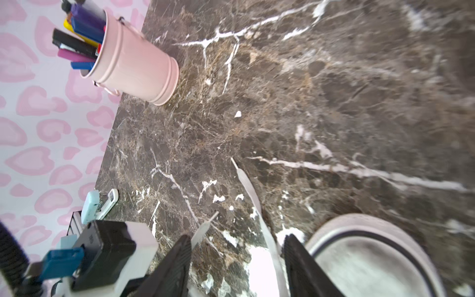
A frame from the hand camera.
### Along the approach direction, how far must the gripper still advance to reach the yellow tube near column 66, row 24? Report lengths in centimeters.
20 centimeters forward.

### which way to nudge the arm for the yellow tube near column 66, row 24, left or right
It's left for the yellow tube near column 66, row 24.

